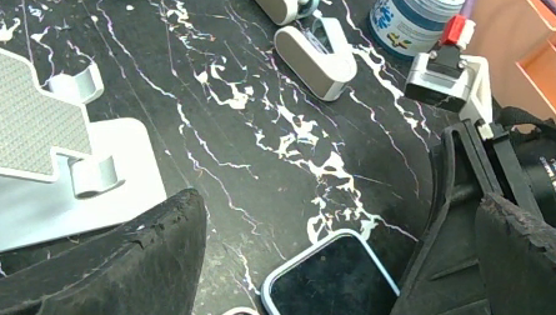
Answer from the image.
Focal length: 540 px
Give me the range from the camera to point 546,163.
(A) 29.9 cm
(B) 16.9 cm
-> (A) 29.9 cm
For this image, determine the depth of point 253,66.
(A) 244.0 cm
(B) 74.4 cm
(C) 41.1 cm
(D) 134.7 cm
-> (C) 41.1 cm
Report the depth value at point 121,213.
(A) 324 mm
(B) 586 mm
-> (A) 324 mm
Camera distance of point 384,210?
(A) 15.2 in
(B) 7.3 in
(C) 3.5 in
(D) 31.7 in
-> (A) 15.2 in
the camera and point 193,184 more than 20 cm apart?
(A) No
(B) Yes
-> (B) Yes
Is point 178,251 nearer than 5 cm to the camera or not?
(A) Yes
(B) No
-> (B) No
